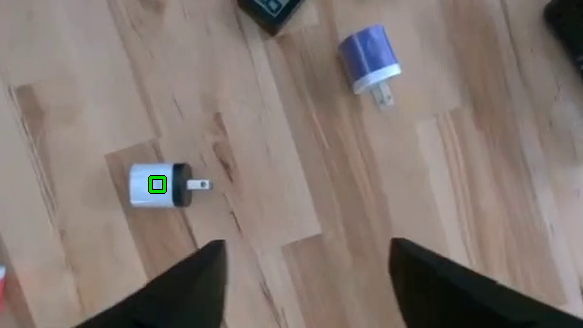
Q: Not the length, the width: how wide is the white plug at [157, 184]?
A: 0.029 m
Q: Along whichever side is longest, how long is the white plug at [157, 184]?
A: 0.054 m
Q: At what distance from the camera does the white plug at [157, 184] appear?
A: 0.234 m
